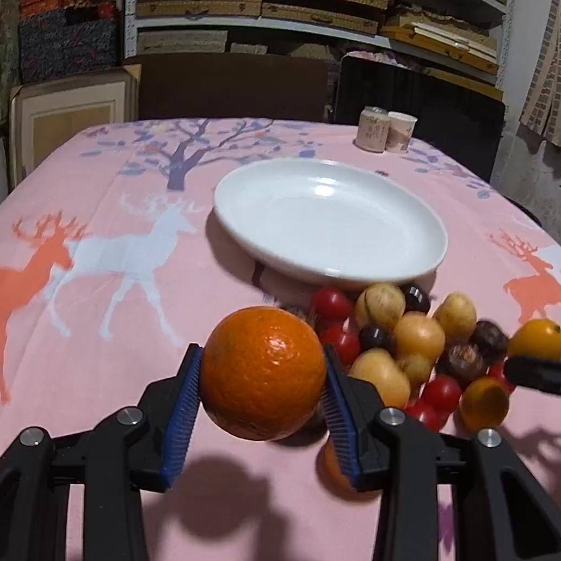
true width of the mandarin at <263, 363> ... 0.039 m
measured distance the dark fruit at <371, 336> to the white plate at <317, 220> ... 0.185 m
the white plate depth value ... 0.373 m
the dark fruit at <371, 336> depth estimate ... 0.220 m
